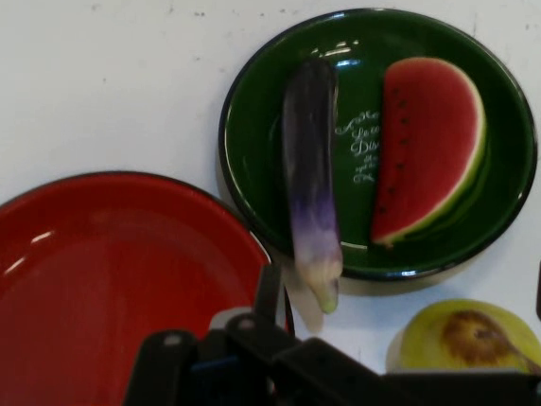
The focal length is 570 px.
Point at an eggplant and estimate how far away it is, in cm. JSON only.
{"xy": [310, 179], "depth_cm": 36.2}
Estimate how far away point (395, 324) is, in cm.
37.2
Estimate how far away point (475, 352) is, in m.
0.274
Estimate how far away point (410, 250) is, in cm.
37.7
